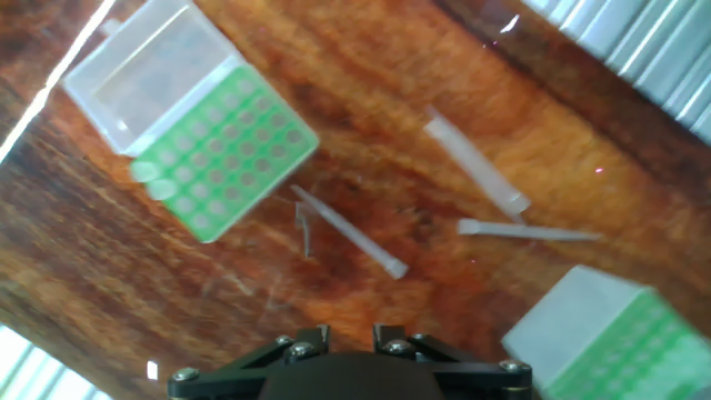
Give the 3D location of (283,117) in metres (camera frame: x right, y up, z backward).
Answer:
(-0.057, 0.060, -0.384)

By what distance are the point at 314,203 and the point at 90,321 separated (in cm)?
25.9

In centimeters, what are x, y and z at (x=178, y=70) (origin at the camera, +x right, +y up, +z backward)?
(-18.0, 12.4, -50.2)

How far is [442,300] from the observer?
21.16 inches

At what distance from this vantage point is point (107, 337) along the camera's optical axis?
52.0 centimetres

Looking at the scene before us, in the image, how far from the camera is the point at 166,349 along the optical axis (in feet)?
1.718

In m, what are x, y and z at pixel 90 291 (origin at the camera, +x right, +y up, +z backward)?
(-0.274, -0.098, -0.516)

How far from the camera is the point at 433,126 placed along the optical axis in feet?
1.727

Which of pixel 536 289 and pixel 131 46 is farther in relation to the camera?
pixel 536 289

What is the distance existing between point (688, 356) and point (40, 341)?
610 millimetres

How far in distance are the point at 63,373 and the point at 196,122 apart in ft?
1.084

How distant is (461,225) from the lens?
1.752ft

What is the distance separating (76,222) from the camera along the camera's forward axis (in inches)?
20.12

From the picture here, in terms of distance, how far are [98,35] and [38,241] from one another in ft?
0.710

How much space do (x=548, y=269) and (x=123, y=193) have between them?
451 mm

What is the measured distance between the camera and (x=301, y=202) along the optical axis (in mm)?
523

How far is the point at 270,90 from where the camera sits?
15.07 inches

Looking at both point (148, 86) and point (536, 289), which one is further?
point (536, 289)

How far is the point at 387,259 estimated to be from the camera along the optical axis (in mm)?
532

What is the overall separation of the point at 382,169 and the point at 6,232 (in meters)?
0.387
